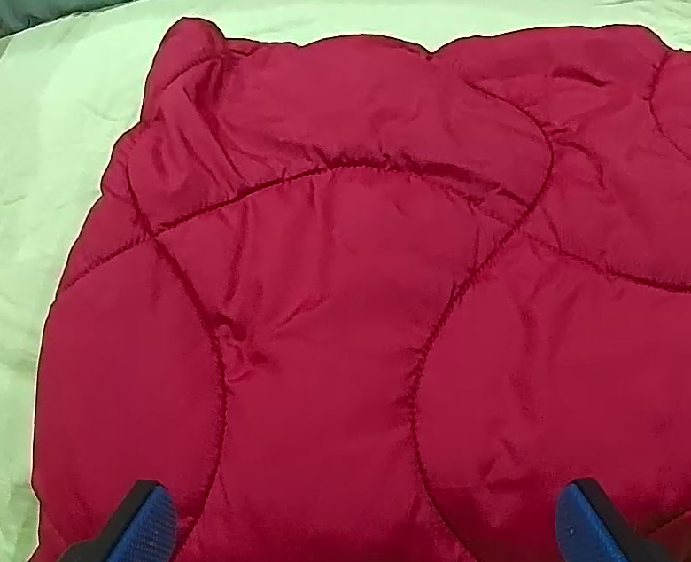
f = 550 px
Check whether the distance from the camera to point x=96, y=222 is below 30 centimetres. (Y/N)

Y

Check whether the distance from the camera to the red quilted padded garment at x=481, y=323 is below 8.7 centimetres. (Y/N)

N

Check whether the distance from the camera to point x=427, y=390 is below 8 centimetres. (Y/N)

N

Check whether the distance from the camera to point x=344, y=211 is below 50 centimetres. (Y/N)

Y

Check whether the distance from the camera to point x=265, y=519 is below 6.6 centimetres. (Y/N)

N

